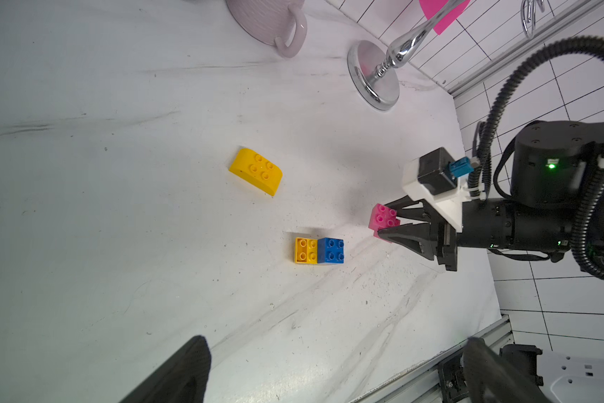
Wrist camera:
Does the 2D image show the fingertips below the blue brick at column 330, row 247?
yes
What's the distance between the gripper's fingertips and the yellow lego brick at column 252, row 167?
25.3 centimetres
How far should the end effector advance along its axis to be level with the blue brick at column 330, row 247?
20.5 centimetres
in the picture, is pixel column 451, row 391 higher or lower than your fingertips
lower
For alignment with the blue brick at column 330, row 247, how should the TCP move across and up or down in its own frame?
1.0 centimetres left / 9.5 centimetres down
